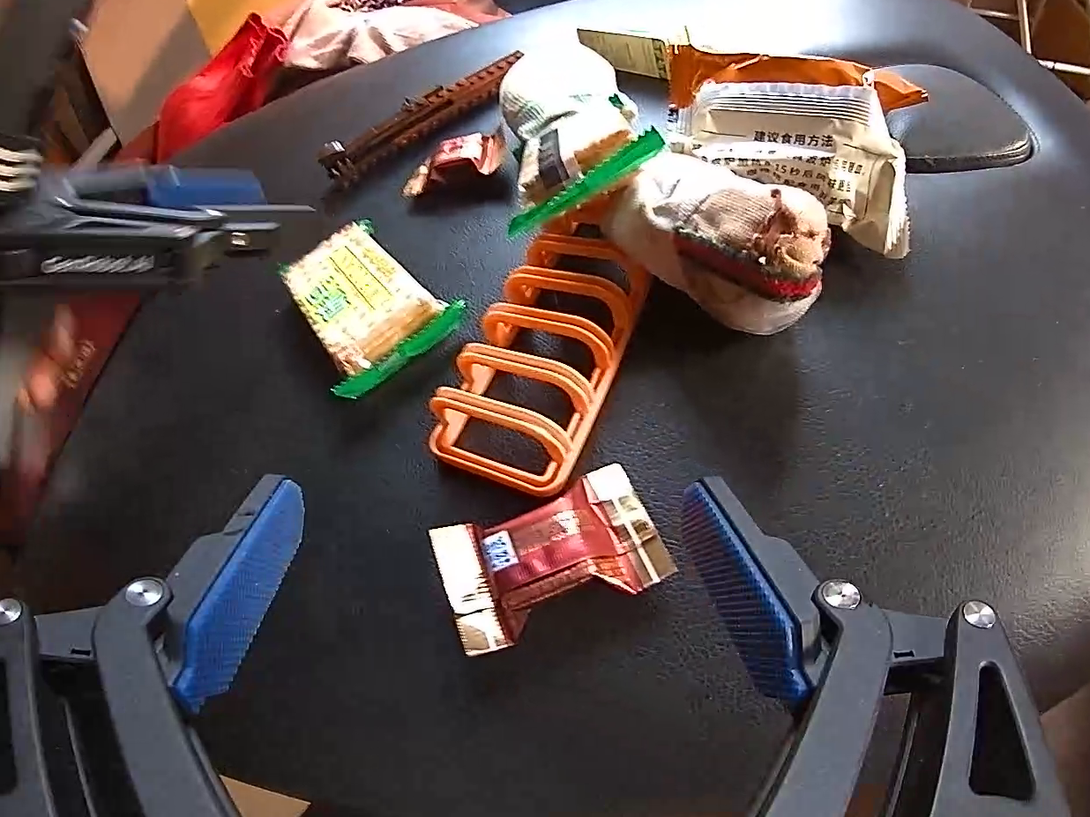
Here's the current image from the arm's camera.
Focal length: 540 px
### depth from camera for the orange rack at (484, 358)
18.6 centimetres

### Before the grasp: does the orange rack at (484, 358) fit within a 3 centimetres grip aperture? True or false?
false

